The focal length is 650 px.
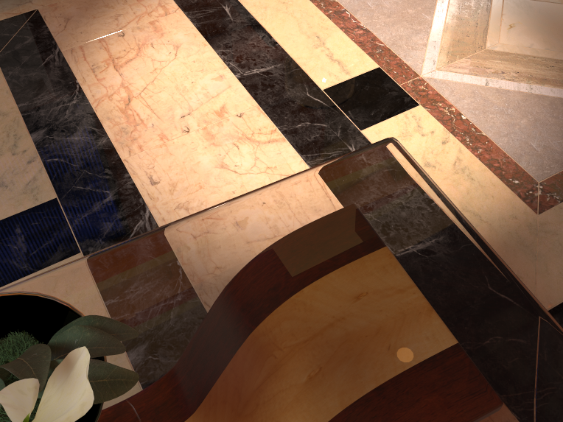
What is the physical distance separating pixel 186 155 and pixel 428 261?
42.3 inches

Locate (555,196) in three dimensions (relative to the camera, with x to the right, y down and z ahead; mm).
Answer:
(819, -45, 1960)

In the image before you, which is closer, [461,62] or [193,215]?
[193,215]

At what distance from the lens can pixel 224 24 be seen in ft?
8.31

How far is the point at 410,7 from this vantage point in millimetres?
2572

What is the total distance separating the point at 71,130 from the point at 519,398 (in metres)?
1.66

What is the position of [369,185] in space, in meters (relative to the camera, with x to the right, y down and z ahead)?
(0.18, -0.05, 1.36)

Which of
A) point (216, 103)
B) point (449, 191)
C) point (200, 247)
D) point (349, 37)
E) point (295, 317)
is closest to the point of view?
point (295, 317)

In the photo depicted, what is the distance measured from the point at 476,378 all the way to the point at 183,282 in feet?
1.77

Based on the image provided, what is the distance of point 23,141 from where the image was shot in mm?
2155

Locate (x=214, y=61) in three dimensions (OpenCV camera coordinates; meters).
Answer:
(-0.25, -0.55, 2.39)

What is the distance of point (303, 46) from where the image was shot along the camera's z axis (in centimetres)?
244

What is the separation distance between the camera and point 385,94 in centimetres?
226

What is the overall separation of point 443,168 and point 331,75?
0.56 metres

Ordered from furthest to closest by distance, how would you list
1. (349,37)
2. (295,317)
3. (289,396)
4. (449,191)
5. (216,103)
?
(349,37) > (216,103) > (449,191) > (295,317) > (289,396)

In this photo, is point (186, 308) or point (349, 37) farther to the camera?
point (349, 37)

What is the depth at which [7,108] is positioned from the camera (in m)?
2.26

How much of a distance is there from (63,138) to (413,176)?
1.29m

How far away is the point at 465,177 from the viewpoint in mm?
2015

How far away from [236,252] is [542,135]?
131cm

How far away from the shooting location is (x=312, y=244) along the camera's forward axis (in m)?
1.27

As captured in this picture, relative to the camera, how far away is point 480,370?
110 cm

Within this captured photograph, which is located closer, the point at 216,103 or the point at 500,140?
the point at 500,140
